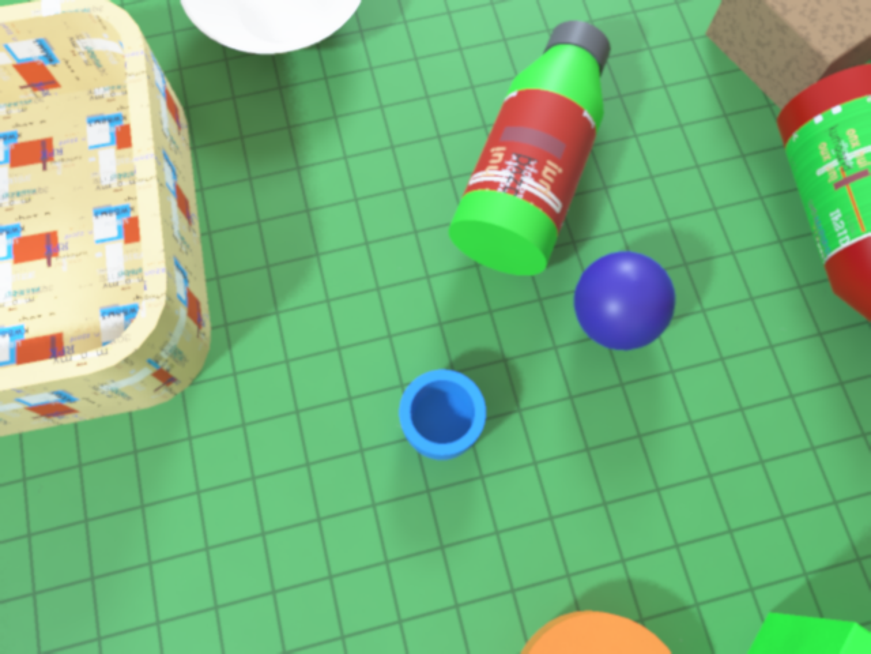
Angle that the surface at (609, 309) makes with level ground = 43 degrees
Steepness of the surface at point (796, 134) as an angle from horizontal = 83 degrees
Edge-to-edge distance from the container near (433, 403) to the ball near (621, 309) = 53 mm
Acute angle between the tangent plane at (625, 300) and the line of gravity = 67 degrees
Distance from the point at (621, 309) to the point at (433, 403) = 90 mm
